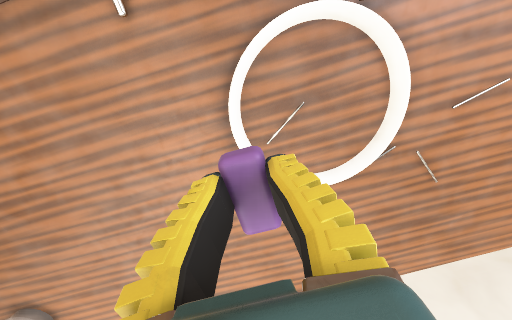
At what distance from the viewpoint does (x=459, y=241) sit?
459mm

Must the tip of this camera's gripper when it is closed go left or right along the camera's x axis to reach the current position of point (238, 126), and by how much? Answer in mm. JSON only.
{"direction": "left", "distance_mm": 22}

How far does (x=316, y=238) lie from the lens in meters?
0.069

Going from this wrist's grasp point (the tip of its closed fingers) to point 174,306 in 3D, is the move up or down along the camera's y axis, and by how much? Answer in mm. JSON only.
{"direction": "down", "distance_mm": 27}

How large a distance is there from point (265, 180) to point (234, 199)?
0.024m

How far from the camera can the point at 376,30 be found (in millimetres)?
277

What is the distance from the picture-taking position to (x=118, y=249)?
16.50 inches

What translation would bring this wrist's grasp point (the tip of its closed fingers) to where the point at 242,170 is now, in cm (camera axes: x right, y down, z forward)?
(-0.4, -1.1, -1.0)

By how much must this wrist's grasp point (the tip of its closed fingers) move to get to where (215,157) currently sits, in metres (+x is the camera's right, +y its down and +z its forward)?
(-0.062, -0.021, 0.210)

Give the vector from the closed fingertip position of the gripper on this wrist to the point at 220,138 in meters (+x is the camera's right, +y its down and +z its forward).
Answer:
(-0.052, -0.051, 0.197)

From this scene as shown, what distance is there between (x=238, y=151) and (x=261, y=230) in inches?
2.35

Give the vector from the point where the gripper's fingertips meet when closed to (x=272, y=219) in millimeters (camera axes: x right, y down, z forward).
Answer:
(16, 24, 7)

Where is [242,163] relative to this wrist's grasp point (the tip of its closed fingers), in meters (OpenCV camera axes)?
(-0.004, -0.015, -0.011)

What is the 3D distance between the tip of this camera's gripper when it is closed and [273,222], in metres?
0.032

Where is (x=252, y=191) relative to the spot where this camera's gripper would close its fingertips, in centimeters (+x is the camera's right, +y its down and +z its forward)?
(0.2, 0.3, -0.3)

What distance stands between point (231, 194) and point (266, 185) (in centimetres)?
2.3

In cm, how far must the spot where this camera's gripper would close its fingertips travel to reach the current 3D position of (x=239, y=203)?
1.3

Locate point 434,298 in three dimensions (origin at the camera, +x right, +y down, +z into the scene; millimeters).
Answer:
(1194, 926, 1424)

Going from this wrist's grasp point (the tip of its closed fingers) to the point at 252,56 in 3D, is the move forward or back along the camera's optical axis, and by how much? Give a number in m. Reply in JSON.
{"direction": "forward", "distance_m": 0.146}

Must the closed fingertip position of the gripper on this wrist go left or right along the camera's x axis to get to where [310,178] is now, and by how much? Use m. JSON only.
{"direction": "right", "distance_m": 0.030}
